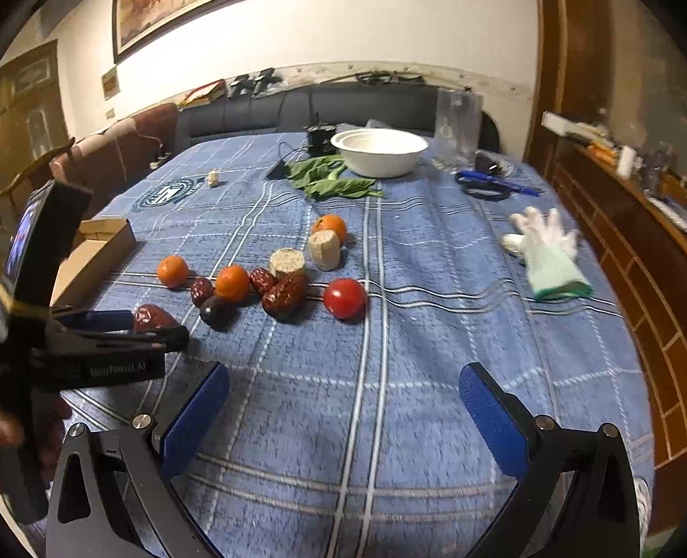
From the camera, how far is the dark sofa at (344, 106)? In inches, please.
43.1 in.
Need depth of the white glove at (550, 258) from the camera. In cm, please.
21.1 cm.
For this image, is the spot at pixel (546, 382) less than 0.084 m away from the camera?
No.
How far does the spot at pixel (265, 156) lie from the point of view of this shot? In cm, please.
49.9 cm.
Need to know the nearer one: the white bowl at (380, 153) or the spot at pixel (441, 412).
The spot at pixel (441, 412).
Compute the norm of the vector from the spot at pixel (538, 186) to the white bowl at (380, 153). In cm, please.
29.2 cm.
